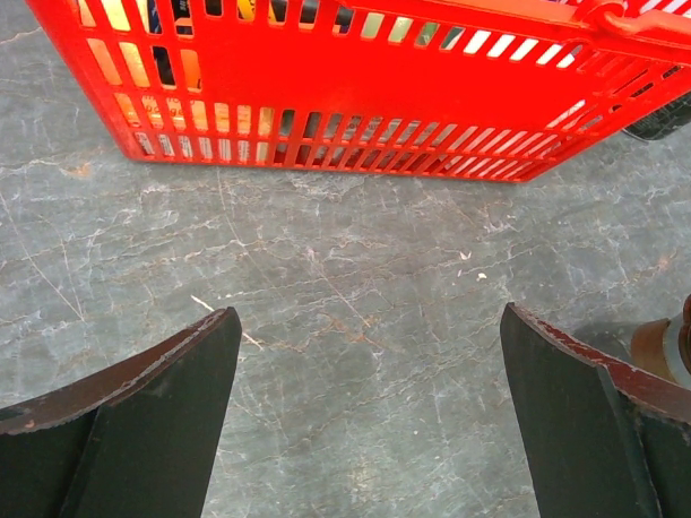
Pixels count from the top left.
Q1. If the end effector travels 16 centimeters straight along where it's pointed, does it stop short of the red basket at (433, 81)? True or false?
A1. True.

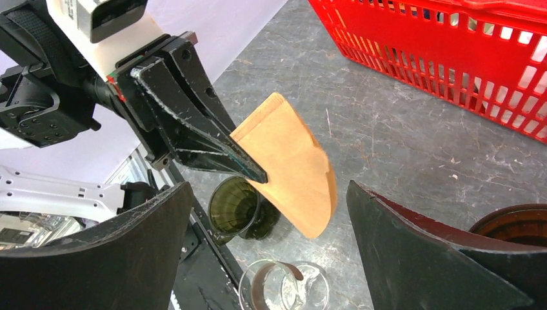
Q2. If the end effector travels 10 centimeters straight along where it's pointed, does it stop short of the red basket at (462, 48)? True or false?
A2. True.

